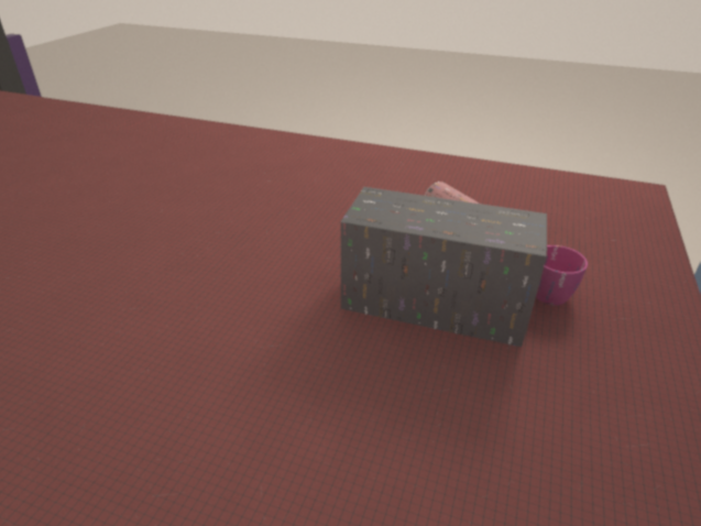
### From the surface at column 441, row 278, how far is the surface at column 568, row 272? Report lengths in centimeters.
21.2

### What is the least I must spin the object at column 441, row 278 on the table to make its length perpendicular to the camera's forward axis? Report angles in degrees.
18

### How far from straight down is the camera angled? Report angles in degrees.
55

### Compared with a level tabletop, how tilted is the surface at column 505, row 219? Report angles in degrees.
0

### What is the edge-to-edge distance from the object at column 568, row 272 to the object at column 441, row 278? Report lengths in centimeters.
0.6

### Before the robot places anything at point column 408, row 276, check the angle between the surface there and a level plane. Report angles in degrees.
90

